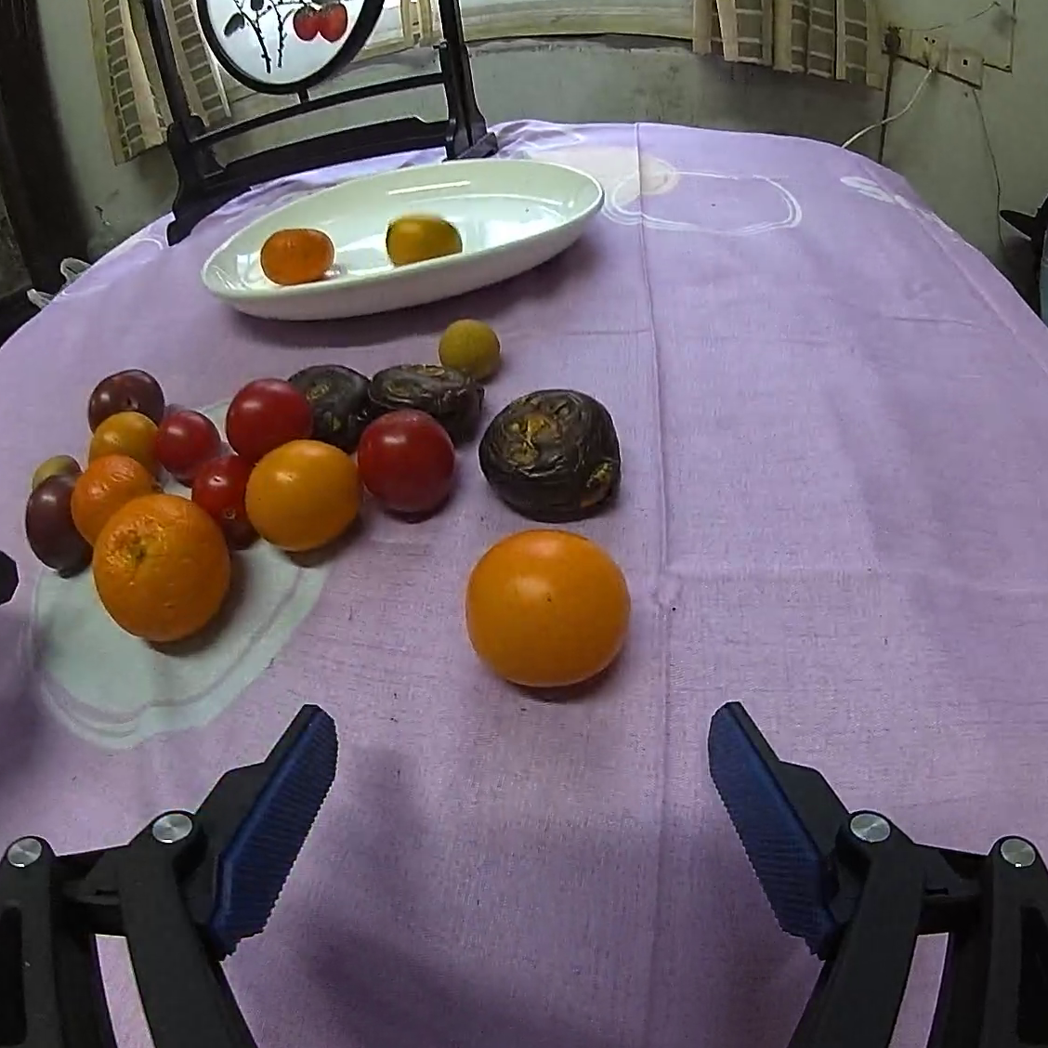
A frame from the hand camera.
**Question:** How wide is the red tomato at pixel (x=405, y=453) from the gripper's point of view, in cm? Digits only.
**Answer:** 3

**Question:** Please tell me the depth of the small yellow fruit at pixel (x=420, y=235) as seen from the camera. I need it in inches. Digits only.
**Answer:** 11

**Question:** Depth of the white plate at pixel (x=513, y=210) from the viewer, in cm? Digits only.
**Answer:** 35

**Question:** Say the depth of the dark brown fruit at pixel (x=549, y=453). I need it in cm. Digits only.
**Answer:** 17

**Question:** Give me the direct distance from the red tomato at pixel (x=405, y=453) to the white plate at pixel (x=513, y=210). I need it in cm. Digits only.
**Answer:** 28

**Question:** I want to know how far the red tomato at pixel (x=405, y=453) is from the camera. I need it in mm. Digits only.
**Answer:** 166

